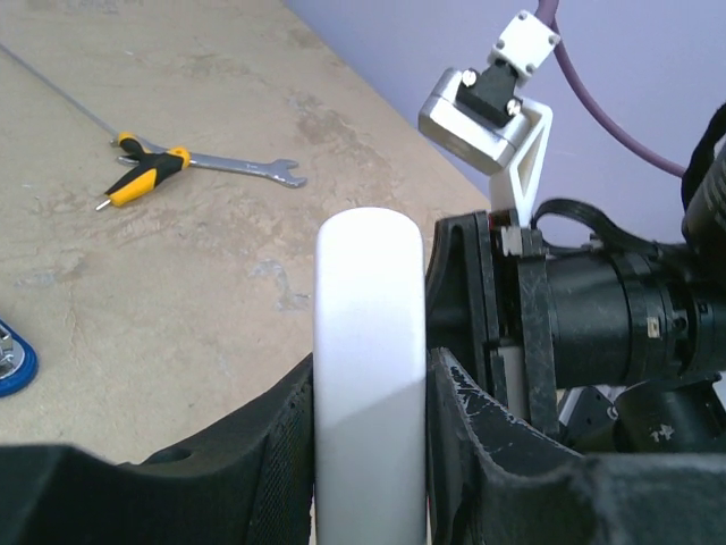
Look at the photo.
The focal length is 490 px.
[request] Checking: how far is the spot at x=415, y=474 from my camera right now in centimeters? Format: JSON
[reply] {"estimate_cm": 11.3}
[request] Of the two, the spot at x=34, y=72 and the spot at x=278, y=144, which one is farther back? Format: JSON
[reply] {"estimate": "spot at x=278, y=144"}
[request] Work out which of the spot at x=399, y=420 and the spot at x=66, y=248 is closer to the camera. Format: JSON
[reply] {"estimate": "spot at x=399, y=420"}
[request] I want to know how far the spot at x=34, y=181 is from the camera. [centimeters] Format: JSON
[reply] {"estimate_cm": 38.4}
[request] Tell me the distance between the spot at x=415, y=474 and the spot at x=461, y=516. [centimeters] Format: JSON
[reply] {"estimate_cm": 2.8}
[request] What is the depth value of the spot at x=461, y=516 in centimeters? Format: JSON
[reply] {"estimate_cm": 8.6}
